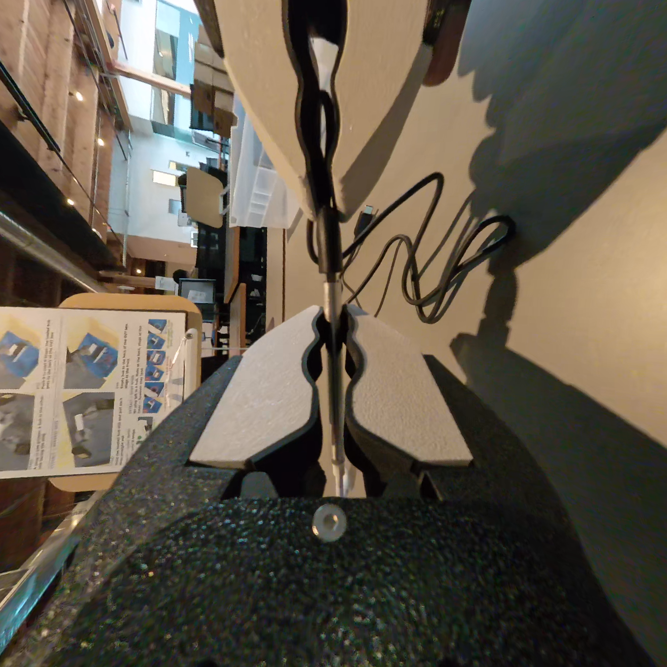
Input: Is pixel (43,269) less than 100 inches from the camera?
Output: no
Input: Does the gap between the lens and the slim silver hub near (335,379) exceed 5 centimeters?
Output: yes
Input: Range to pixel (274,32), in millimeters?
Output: 80 millimeters from the camera.
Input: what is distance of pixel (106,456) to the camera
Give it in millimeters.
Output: I'd estimate 485 millimeters.
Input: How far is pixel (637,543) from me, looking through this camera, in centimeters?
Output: It's about 9.5 centimeters away.
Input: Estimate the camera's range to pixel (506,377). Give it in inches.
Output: Pixel (506,377) sits about 5.4 inches away.
